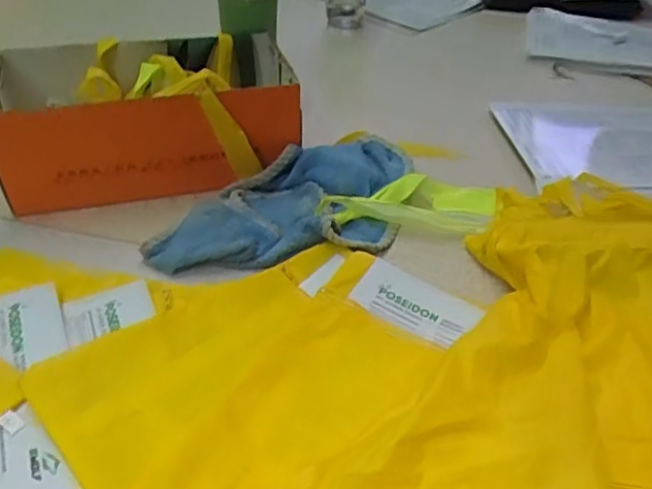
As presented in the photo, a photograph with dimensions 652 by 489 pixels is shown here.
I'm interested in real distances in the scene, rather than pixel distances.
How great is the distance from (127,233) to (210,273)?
0.106 meters

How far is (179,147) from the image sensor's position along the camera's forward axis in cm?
59.6

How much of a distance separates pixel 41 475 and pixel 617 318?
454 millimetres

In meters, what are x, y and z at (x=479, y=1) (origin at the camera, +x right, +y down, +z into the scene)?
(0.313, -0.495, 1.204)

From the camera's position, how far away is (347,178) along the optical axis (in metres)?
0.626

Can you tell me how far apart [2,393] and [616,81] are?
995 mm

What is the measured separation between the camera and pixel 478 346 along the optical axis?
41.3cm

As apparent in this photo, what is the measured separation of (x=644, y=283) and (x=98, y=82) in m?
0.570

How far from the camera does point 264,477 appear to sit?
0.366m

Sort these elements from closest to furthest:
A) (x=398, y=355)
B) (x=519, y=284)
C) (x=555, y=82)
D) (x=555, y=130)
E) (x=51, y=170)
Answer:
1. (x=398, y=355)
2. (x=519, y=284)
3. (x=51, y=170)
4. (x=555, y=130)
5. (x=555, y=82)

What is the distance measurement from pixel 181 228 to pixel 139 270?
0.058 metres

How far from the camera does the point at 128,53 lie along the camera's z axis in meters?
0.652

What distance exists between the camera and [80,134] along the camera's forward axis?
1.846 ft

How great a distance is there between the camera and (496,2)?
1.195 m

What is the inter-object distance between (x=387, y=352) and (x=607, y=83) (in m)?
0.788

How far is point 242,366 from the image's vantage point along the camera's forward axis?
17.26 inches

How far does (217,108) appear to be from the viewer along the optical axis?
573 mm

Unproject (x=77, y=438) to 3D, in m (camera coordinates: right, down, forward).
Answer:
(-0.154, 0.120, 0.365)

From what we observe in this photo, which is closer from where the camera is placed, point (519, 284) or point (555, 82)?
point (519, 284)

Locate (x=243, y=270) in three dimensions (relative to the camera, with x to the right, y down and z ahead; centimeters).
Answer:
(-7.6, 2.4, 54.0)

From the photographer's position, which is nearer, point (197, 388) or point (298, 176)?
point (197, 388)

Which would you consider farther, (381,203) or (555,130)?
(555,130)

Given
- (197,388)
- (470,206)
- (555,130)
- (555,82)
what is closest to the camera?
(197,388)
